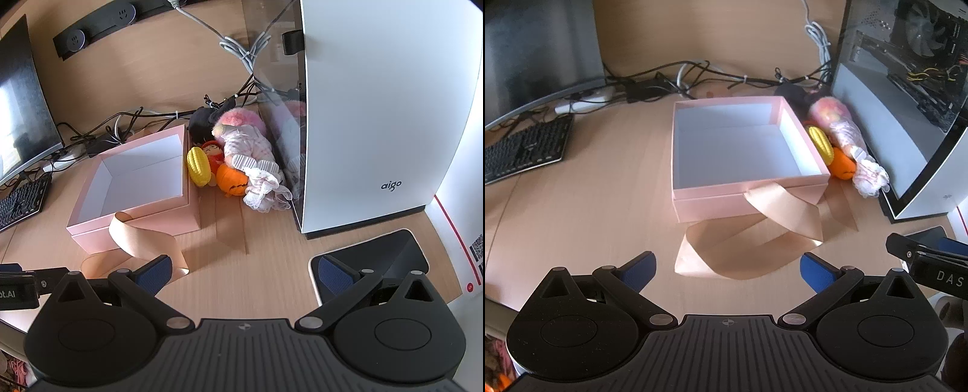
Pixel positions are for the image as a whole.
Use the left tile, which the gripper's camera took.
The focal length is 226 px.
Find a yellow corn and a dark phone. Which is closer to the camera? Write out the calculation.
Yellow corn: at (198, 167), depth ≈ 28.7 cm
Dark phone: at (377, 253), depth ≈ 22.7 cm
Compare the depths: 22.7 < 28.7
Answer: dark phone
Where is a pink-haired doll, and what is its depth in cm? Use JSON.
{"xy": [244, 141], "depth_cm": 30.8}
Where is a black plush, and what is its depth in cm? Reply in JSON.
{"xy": [200, 120], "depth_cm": 39.3}
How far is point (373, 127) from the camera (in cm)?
15.2
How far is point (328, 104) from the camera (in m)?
0.14
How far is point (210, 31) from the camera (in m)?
0.40
